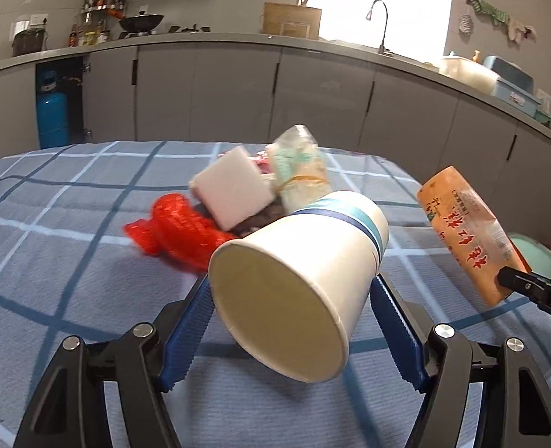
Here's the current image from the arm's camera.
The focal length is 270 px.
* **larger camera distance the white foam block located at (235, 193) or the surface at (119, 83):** surface at (119, 83)
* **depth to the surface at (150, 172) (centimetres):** 35.1
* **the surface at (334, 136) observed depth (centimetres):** 118.3
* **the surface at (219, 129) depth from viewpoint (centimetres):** 127.9
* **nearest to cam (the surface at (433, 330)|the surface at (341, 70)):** surface at (433, 330)
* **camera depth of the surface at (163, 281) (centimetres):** 19.9
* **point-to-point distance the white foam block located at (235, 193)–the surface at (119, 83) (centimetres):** 154.4
